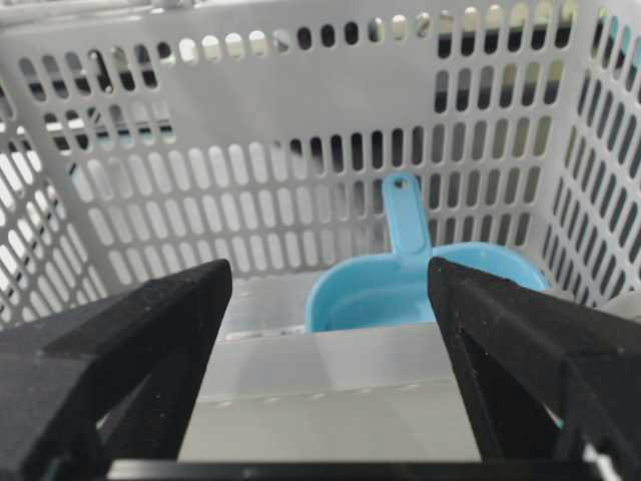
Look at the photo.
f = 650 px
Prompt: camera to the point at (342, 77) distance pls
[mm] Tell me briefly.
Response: Looks like 431 millimeters.

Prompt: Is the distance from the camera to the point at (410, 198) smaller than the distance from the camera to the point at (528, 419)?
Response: No

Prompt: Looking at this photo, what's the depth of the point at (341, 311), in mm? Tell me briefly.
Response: I'd estimate 414 millimeters.

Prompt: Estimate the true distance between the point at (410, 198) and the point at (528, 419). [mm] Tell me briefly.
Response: Somewhere around 322 millimeters.

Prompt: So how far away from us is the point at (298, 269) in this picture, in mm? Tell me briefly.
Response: Close to 518 millimeters.

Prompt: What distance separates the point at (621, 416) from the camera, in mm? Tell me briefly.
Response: Maybe 78 millimeters.

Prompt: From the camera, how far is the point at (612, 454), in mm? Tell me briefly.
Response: 78 millimeters.

